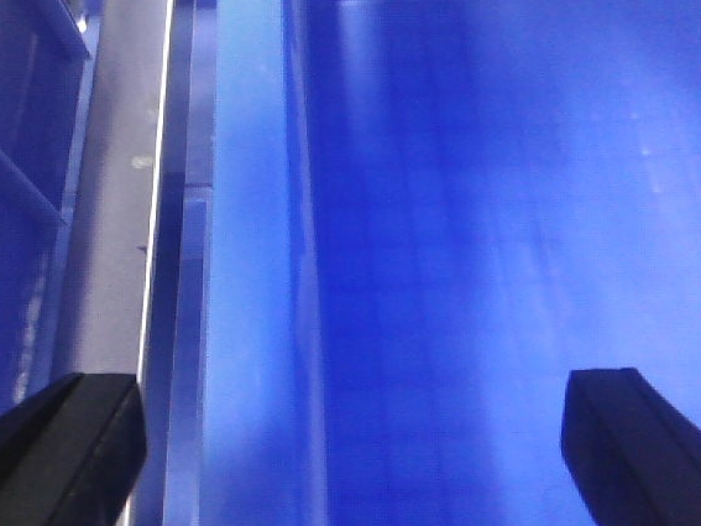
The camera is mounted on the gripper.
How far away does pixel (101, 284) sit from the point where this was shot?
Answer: 27 cm
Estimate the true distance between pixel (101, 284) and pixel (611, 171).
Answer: 24 cm
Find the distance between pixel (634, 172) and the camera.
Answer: 29 cm
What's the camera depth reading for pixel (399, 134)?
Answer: 31 cm
